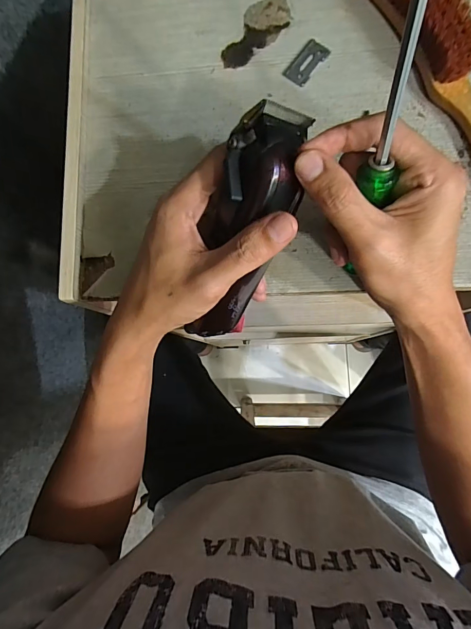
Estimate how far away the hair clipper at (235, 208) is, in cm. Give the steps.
Edges: (286, 106), (204, 338)
True size ~ 16.7 cm
Size in pixels = sqrt((286 - 204)**2 + (338 - 106)**2) = 246 px
Focal length ~ 380 px
Depth = focal length * true size / size in pixels = 380 * 16.7 / 246 = 25.8 cm
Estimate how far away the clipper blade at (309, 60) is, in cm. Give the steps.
Edges: (321, 44), (290, 81)
True size ~ 4.2 cm
Size in pixels = sqrt((321 - 290)**2 + (81 - 44)**2) = 48 px
Depth = focal length * true size / size in pixels = 380 * 4.2 / 48 = 33.2 cm
